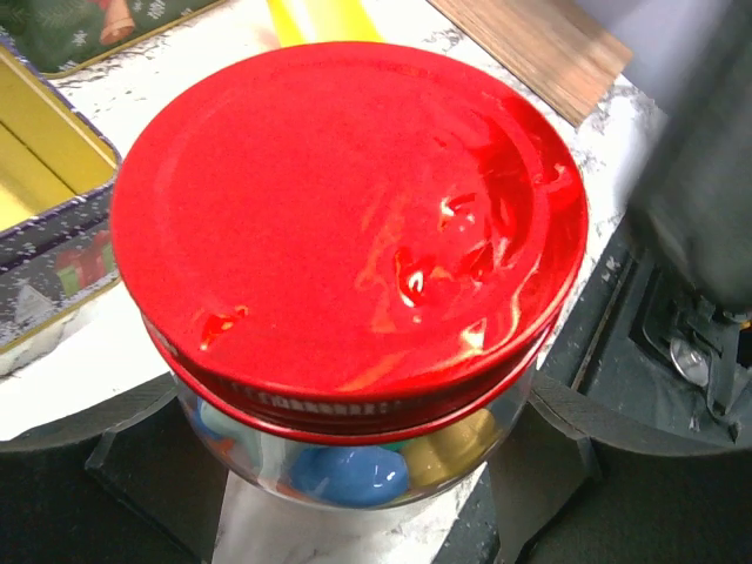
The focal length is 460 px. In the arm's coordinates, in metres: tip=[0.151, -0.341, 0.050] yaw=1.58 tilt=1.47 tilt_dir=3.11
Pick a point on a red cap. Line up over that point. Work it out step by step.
Red cap: pixel (350, 220)
Spot straight below the gripper: (320, 391)
Error right in the image ≈ -0.032 m (as if seen from straight overhead; perspective puts the point's pixel right of the landing spot)
Error up in the image ≈ -0.029 m (as if seen from straight overhead; perspective puts the point's pixel above the landing spot)
Image right, in the arm's axes = (cos(yaw), sin(yaw)) = (cos(1.58), sin(1.58)) = (-0.009, 1.000)
Image up, in the arm's axes = (-sin(yaw), cos(yaw)) = (-1.000, -0.009)
Move = error right · image right + error up · image up = -0.032 · (-0.009, 1.000) + (-0.029) · (-1.000, -0.009) = (0.029, -0.032) m
Goal = tip + move = (0.151, -0.341) + (0.029, -0.032) = (0.180, -0.373) m
Length of the move = √(0.029² + (-0.032)²) = 0.043 m
Lined up before moving (within 0.02 m)? 0.043 ≥ 0.02, so no
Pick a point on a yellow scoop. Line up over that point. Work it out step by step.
Yellow scoop: pixel (301, 20)
Spot straight below the gripper: (320, 391)
Error right in the image ≈ -0.037 m
Error up in the image ≈ 0.169 m
Image right, in the arm's axes = (cos(yaw), sin(yaw)) = (cos(1.58), sin(1.58)) = (-0.009, 1.000)
Image up, in the arm's axes = (-sin(yaw), cos(yaw)) = (-1.000, -0.009)
Move = error right · image right + error up · image up = -0.037 · (-0.009, 1.000) + 0.169 · (-1.000, -0.009) = (-0.169, -0.039) m
Goal = tip + move = (0.151, -0.341) + (-0.169, -0.039) = (-0.018, -0.380) m
Length of the move = √((-0.169)² + (-0.039)²) = 0.173 m
Lined up before moving (within 0.02 m)? 0.173 ≥ 0.02, so no
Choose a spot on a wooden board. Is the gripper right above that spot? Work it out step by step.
Wooden board: pixel (549, 44)
Spot straight below the gripper: (320, 391)
Error right in the image ≈ 0.193 m
Error up in the image ≈ 0.368 m
Image right, in the arm's axes = (cos(yaw), sin(yaw)) = (cos(1.58), sin(1.58)) = (-0.009, 1.000)
Image up, in the arm's axes = (-sin(yaw), cos(yaw)) = (-1.000, -0.009)
Move = error right · image right + error up · image up = 0.193 · (-0.009, 1.000) + 0.368 · (-1.000, -0.009) = (-0.370, 0.190) m
Goal = tip + move = (0.151, -0.341) + (-0.370, 0.190) = (-0.219, -0.151) m
Length of the move = √((-0.370)² + 0.190²) = 0.416 m
Lined up (within 0.02 m)? 0.416 ≥ 0.02, so no
